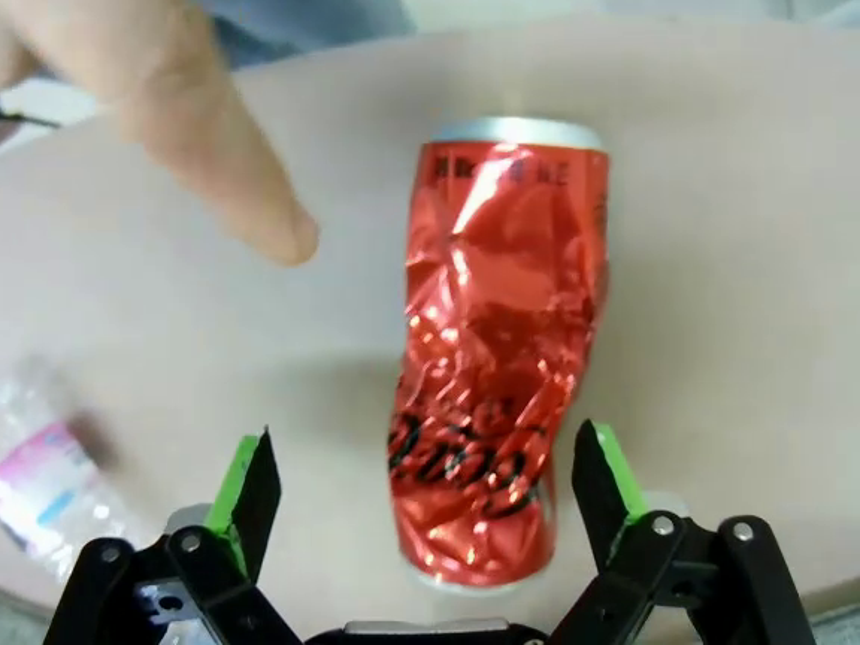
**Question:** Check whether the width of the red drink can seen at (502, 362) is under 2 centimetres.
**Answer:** No.

